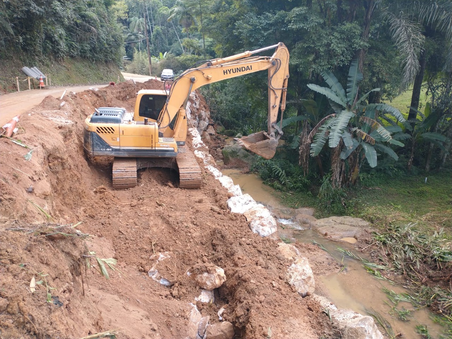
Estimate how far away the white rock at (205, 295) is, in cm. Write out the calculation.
Opposite edges: (194, 298), (214, 298)
True size ≈ 30.4 cm
Size in the image = 214 − 194 = 20 px
Focal length ≈ 330 px
Depth = focal length × true size / size in the image = 330 × 30.4 / 20 = 501.6 cm
